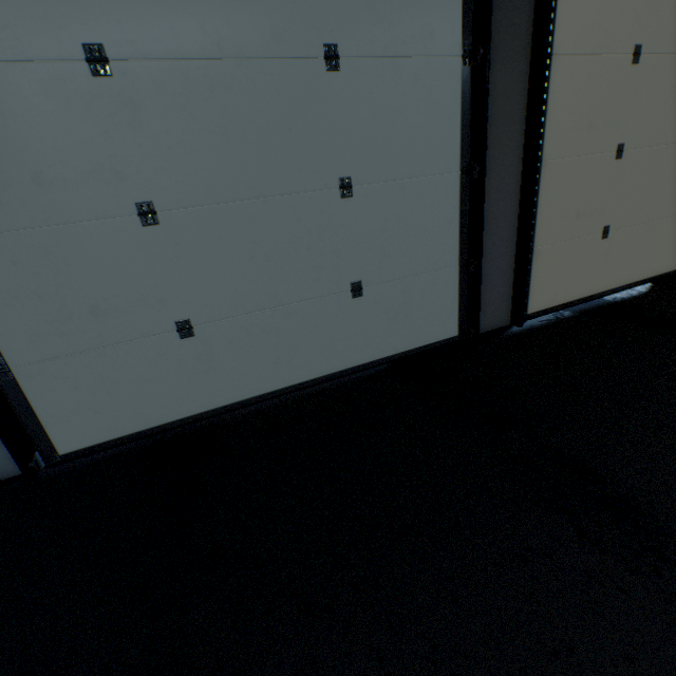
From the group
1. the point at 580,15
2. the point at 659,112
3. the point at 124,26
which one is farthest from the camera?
the point at 659,112

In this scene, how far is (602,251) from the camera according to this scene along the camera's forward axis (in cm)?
250

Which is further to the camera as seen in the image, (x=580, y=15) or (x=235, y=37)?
(x=580, y=15)

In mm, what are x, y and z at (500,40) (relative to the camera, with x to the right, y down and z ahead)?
(832, -1526, 1734)

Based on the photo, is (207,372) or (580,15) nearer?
(207,372)

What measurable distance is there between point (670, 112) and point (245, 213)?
2938 mm

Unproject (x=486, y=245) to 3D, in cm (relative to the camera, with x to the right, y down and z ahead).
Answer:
(93, -58, 212)

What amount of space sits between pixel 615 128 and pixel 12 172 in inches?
125

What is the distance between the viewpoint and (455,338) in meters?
2.25

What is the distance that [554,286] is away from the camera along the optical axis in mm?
2428

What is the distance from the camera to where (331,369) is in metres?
1.97

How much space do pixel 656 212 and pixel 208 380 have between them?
134 inches

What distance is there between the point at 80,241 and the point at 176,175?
46cm

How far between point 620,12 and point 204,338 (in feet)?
9.57

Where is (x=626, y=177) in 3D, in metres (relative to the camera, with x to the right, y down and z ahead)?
(2.00, -1.11, 2.34)

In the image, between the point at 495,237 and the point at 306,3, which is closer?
the point at 306,3

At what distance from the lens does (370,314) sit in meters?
1.95

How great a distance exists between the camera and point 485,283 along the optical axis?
2.22 metres

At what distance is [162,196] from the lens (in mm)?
1406

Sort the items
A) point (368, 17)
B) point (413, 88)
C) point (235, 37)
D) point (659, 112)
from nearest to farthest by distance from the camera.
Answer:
1. point (235, 37)
2. point (368, 17)
3. point (413, 88)
4. point (659, 112)

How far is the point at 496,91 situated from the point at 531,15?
1.26 feet

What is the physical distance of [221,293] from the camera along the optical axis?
1.61 metres

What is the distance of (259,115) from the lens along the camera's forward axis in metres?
1.44
